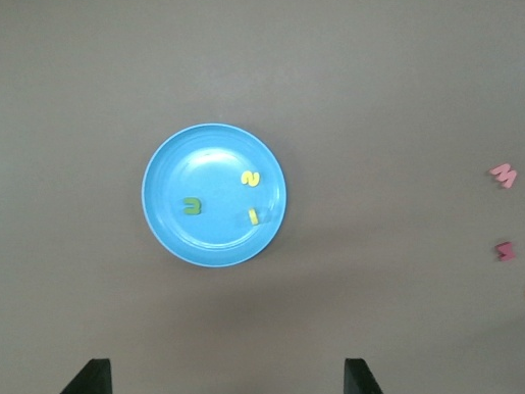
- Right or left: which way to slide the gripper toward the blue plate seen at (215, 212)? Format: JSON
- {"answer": "left"}
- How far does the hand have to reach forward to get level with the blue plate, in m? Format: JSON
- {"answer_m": 0.403}
